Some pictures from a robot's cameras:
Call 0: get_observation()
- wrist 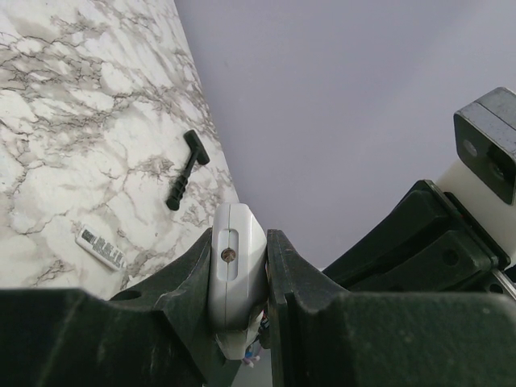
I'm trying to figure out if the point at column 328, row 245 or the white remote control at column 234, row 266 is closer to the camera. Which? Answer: the white remote control at column 234, row 266
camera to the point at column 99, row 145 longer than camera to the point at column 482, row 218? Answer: yes
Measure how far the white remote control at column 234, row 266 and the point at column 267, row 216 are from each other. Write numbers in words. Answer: seventy-four centimetres
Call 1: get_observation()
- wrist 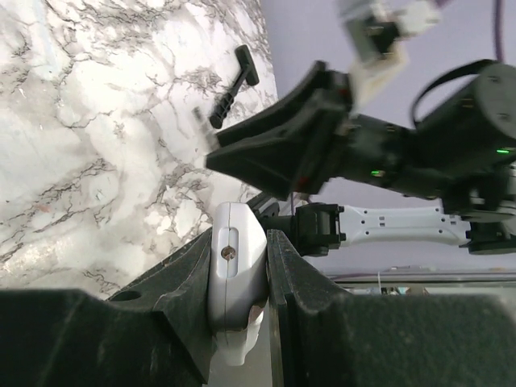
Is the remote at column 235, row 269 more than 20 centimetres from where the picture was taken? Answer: no
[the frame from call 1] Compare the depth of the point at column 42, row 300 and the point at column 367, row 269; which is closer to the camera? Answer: the point at column 42, row 300
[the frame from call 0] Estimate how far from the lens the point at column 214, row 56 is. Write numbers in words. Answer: eighty-four centimetres
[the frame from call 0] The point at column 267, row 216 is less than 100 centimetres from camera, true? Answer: yes
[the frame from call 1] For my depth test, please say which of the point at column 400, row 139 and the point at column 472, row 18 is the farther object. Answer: the point at column 472, row 18
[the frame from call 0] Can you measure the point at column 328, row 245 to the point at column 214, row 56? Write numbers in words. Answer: fifty-eight centimetres
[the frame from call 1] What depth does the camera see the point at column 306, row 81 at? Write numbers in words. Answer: twenty-five centimetres
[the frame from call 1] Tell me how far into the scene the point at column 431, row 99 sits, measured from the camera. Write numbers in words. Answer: sixty-nine centimetres
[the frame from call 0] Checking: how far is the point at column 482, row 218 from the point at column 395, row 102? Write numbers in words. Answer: sixty-six centimetres
